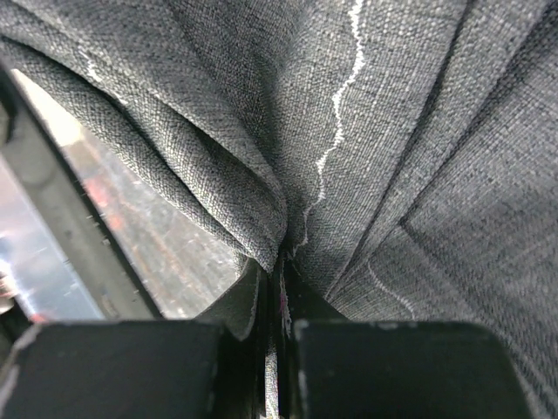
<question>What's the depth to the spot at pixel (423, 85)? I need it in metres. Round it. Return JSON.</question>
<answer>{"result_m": 0.08}</answer>
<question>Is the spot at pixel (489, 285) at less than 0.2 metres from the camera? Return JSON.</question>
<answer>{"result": true}</answer>
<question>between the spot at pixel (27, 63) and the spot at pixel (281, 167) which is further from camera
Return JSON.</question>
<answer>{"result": "spot at pixel (281, 167)"}</answer>
